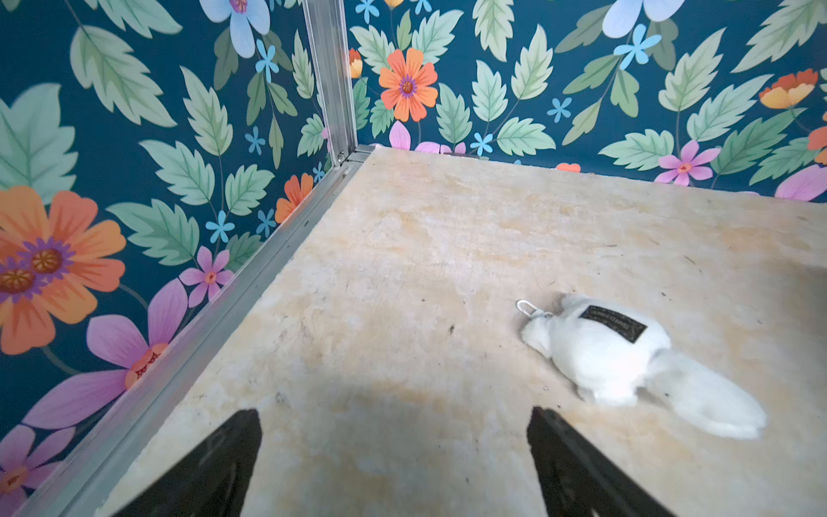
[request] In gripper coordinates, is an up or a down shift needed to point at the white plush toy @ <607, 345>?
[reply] It's down.
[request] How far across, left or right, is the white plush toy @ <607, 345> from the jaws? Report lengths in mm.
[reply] It comes to 117 millimetres right.
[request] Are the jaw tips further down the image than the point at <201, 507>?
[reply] No.
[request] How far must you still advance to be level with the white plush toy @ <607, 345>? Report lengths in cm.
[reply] Around 6.4 centimetres forward.
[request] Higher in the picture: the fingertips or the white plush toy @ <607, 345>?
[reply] The white plush toy @ <607, 345> is higher in the picture.
